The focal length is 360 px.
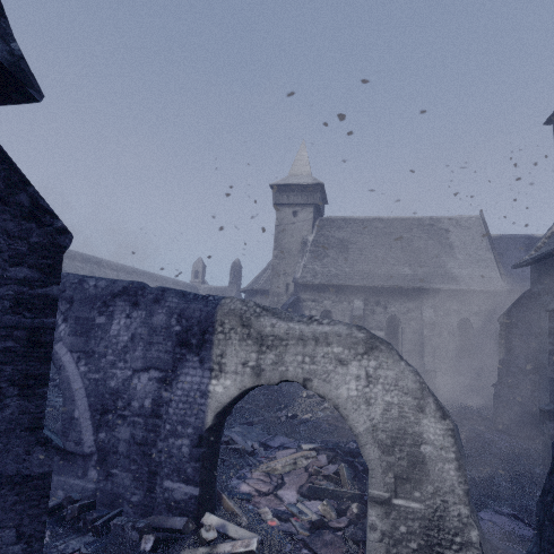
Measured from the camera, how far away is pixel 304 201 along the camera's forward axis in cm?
2871

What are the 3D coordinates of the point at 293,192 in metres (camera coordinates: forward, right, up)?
(29.02, 1.33, 6.81)

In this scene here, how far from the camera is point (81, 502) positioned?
6.83 metres

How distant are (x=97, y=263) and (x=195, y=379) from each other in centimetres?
2986

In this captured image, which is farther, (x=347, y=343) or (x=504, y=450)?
(x=504, y=450)

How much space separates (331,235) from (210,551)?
24286 mm

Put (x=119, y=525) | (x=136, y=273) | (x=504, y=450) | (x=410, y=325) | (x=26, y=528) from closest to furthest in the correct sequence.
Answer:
(x=26, y=528)
(x=119, y=525)
(x=504, y=450)
(x=410, y=325)
(x=136, y=273)

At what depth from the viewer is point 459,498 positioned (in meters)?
5.10

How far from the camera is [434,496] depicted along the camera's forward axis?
5.19 meters

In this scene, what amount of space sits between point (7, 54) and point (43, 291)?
329 centimetres

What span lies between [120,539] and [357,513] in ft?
14.8

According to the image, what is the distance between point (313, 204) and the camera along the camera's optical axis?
28.6 meters

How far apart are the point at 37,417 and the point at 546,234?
1750cm

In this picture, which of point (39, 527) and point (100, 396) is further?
point (100, 396)

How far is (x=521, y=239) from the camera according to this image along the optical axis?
25.7 meters

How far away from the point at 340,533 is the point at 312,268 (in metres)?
19.9

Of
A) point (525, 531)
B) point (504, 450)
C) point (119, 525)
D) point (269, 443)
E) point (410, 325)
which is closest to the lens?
point (119, 525)

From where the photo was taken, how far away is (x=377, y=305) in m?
23.9

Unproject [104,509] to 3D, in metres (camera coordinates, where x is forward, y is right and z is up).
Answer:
(6.92, -3.22, -4.34)

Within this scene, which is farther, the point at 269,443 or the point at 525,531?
the point at 269,443

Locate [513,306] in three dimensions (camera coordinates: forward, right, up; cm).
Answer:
(1484, 985, -123)

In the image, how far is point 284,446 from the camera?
38.2ft

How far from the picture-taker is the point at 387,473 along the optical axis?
543cm
